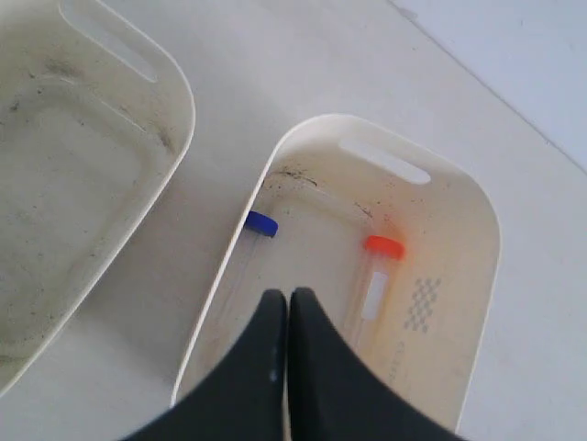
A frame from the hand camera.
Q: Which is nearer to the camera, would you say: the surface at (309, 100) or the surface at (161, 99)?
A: surface at (161, 99)
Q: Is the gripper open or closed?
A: The gripper looks closed or nearly closed, with only a thin gap between its dark fingers.
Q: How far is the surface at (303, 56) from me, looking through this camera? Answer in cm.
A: 45.7
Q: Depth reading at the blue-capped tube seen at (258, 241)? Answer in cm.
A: 41.7
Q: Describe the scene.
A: Two cream-coloured plastic bins with handle slots sit on a pale surface, seen from above. The bin nearer the middle holds a tube with a red cap and another with a blue cap, while the visible part of the left bin looks empty apart from some dark marks. Two dark gripper fingers reach in from the bottom of the view.
